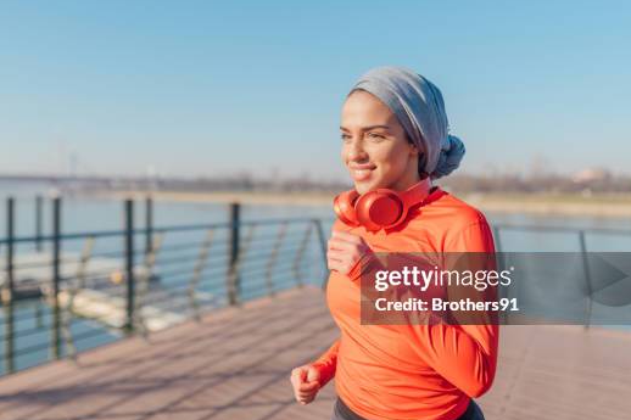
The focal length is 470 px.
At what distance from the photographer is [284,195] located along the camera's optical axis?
43123 millimetres

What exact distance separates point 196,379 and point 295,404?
78 cm

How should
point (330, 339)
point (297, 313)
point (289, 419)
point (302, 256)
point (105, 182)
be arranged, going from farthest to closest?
point (105, 182), point (302, 256), point (297, 313), point (330, 339), point (289, 419)

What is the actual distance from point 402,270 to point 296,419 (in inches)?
87.9

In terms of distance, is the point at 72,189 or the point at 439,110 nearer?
the point at 439,110

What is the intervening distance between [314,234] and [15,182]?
153ft

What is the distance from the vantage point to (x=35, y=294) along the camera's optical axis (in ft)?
52.3

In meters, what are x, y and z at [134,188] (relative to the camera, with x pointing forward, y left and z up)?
(46.84, 18.18, 2.20)

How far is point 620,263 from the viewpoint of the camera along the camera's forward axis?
4.38 metres

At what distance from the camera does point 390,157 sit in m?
0.94

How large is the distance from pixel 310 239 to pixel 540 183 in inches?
1218

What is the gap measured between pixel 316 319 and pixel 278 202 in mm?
35504

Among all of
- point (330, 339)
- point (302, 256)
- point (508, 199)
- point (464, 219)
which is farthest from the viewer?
point (508, 199)

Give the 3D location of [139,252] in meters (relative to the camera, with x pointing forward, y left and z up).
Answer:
(5.90, 2.22, -0.54)

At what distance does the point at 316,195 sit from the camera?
42.3 meters

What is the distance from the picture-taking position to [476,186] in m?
29.4

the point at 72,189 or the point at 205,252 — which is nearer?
the point at 205,252

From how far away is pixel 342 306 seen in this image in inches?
40.3

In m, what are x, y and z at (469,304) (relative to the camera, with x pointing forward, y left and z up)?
(0.85, -0.27, -0.17)

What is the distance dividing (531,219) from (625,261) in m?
28.6

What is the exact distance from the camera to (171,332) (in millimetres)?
4363

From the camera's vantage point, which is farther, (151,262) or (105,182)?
(105,182)

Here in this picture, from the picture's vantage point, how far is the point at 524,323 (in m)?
4.67
